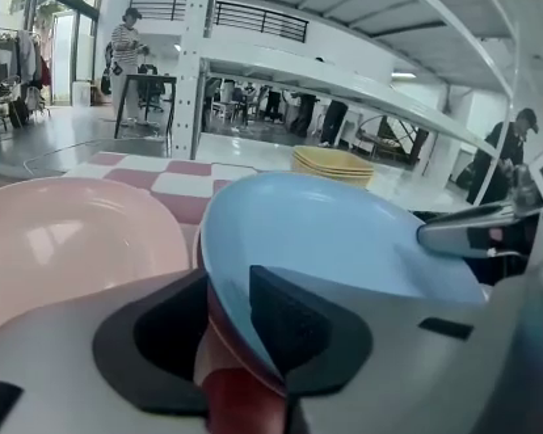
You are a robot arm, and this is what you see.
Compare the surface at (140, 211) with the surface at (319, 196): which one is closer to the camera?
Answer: surface at (140, 211)
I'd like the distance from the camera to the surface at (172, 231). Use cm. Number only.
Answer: 15
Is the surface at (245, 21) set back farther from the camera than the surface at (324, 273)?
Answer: Yep.
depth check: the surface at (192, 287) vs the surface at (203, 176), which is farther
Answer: surface at (203, 176)
